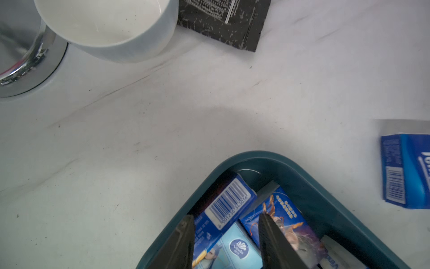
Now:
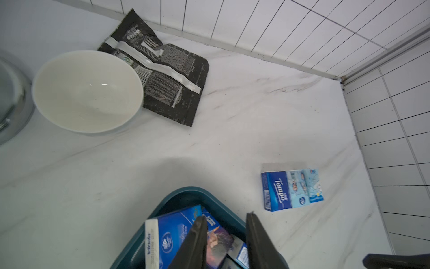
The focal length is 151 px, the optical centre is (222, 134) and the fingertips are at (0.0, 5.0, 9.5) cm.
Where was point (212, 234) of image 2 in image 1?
[290, 232]
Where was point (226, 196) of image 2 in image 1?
[311, 169]
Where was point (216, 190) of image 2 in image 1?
[294, 157]
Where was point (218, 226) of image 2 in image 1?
[300, 222]
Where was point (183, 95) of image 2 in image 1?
[242, 1]
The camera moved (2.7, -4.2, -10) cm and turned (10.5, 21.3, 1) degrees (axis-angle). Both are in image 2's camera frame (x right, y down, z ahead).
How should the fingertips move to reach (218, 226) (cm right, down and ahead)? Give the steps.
Same point in image 1: (300, 222)
Lens distortion: small
Without the rotation = (300, 222) rotated by (-10.5, -21.3, -1) degrees = (245, 249)
Shift in x = 245 - 218 = 27 px
Pixels from centre = 245 - 222 = 23 px
Depth = (focal length * move right - pixels from centre * move ahead) / shift = (151 * 2.7 - 23 * (-10)) / 27 = (407.7 - (-230)) / 27 = 637.7 / 27 = 23.6 cm
Right of the camera: about -0.7 cm
Down from the camera: about 13.4 cm
Offset = (right, down, depth) - fingertips = (-0.7, 13.4, 23.6) - (0.0, 5.0, 9.5) = (-0.7, 8.4, 14.1) cm
Between the fingers? no
